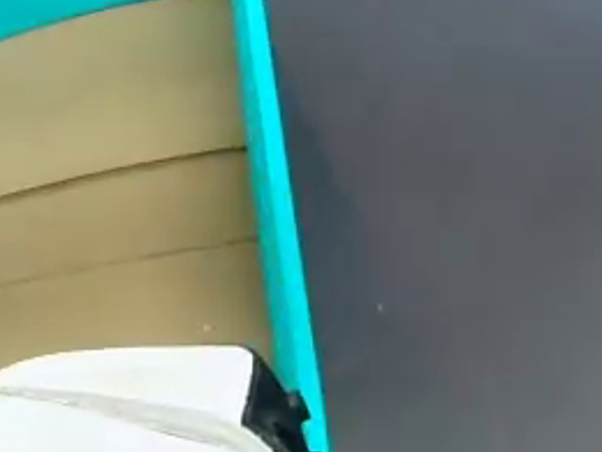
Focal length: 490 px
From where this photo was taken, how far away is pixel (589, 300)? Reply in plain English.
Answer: Its depth is about 14.0 inches.
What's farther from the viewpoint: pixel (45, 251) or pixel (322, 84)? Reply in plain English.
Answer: I'd go with pixel (322, 84).
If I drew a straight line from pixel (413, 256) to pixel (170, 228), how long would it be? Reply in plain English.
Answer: Close to 6.7 inches.
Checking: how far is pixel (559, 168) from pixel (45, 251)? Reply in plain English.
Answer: 15.9 inches
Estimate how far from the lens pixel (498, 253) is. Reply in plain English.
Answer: Approximately 13.9 inches.
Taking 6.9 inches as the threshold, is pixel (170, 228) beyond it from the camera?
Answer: yes
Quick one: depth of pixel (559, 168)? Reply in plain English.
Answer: Approximately 14.6 inches.
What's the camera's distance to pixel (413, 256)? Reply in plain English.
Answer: Estimated at 13.6 inches.
